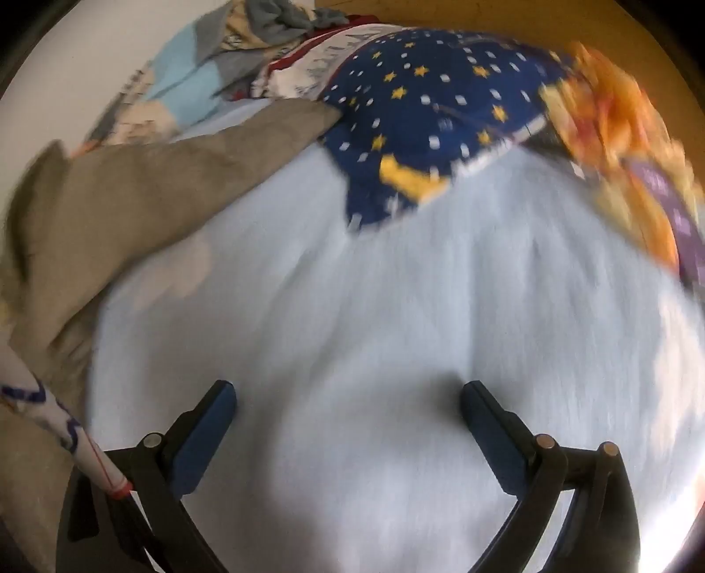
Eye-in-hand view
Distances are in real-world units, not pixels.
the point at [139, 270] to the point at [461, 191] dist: 26.1 cm
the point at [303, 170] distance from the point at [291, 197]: 4.7 cm
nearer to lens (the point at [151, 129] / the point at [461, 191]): The point at [461, 191]
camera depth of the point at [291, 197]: 19.3 cm
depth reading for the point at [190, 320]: 13.3 cm
